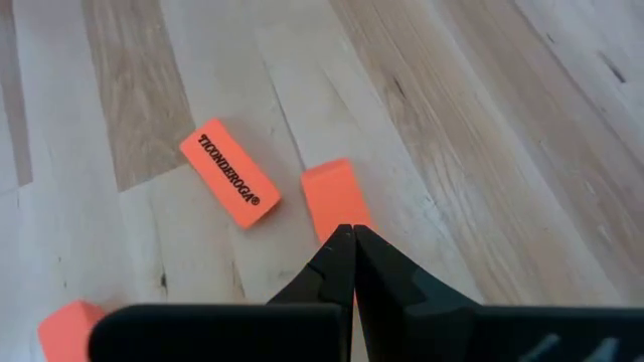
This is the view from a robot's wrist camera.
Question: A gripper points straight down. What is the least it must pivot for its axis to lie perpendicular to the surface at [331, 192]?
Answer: Around 1 deg

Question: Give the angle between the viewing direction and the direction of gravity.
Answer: Around 18 deg

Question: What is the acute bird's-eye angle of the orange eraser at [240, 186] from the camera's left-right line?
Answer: Around 50 deg

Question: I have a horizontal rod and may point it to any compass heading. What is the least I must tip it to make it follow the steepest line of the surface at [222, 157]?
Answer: Around 0 deg

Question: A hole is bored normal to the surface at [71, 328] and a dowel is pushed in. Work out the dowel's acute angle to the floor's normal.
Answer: Around 5 deg

